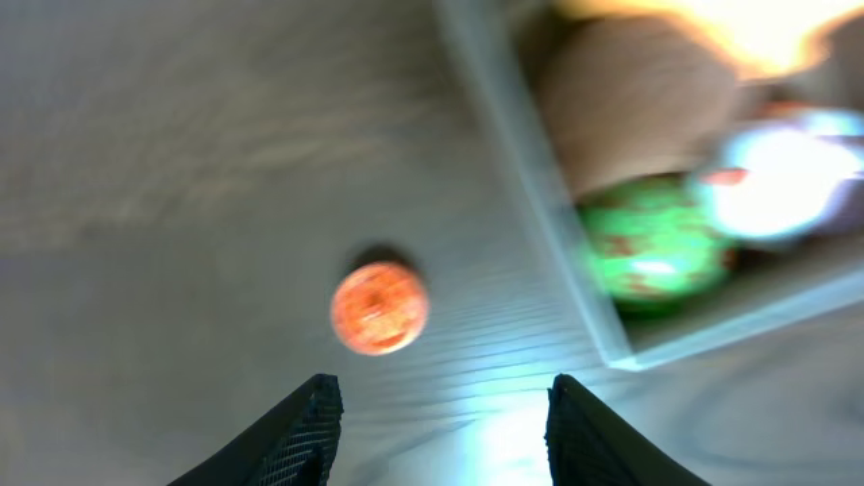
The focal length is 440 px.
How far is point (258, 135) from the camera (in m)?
0.279
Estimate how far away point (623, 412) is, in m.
0.266
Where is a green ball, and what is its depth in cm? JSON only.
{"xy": [662, 254], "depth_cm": 18.1}
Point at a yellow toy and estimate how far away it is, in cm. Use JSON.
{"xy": [763, 34], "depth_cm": 19.3}
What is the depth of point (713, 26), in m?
0.191
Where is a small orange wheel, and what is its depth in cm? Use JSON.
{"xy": [380, 308], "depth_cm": 25.1}
